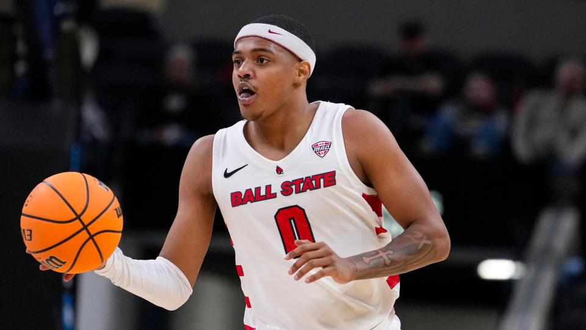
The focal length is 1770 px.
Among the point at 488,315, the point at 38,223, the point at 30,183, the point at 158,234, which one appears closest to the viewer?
the point at 38,223

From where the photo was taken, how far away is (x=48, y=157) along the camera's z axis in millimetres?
12484

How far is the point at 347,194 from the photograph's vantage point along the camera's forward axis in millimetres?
8539

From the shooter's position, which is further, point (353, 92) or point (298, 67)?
point (353, 92)

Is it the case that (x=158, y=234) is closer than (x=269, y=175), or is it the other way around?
(x=269, y=175)

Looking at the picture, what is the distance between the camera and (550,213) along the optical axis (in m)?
20.3

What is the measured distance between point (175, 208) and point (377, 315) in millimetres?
11393

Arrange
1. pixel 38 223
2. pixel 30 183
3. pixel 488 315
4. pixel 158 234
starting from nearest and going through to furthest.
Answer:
1. pixel 38 223
2. pixel 30 183
3. pixel 158 234
4. pixel 488 315

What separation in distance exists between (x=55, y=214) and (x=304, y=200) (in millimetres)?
1270

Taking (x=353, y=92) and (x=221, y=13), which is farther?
(x=221, y=13)

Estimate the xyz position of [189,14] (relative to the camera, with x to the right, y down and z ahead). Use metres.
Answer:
(-1.63, -2.36, 28.00)

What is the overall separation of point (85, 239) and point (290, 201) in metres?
1.11

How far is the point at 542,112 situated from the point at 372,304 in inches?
464

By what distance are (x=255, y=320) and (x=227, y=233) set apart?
1175 centimetres

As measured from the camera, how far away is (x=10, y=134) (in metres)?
12.5

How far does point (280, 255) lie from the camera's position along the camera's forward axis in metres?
8.62

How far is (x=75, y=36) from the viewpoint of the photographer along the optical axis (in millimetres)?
15078

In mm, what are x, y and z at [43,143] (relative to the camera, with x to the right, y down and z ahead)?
(-1765, -149, 12531)

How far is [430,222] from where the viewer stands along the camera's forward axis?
27.0 ft

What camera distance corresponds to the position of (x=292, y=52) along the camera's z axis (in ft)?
29.1

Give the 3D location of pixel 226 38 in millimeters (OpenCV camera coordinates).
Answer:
(-1022, -1946, 27391)

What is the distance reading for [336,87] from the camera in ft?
77.8

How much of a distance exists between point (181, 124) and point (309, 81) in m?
1.55
